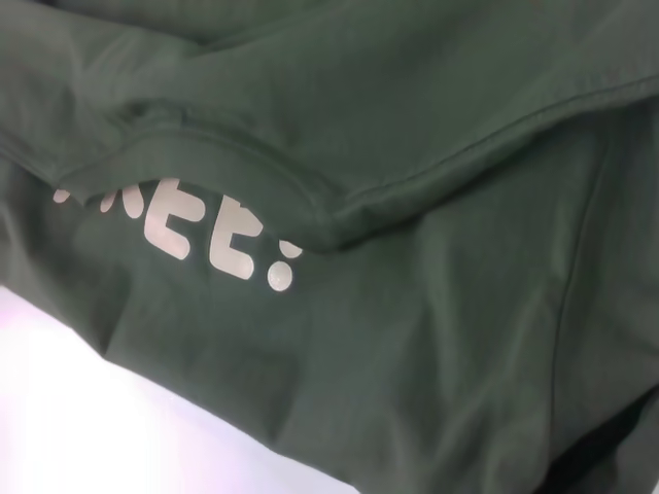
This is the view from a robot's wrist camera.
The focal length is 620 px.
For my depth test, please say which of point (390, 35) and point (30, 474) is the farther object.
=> Point (30, 474).
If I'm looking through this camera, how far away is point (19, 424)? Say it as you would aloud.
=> Three hundred seventy-nine millimetres.
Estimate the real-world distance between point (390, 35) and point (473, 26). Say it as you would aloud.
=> Thirty-three millimetres.
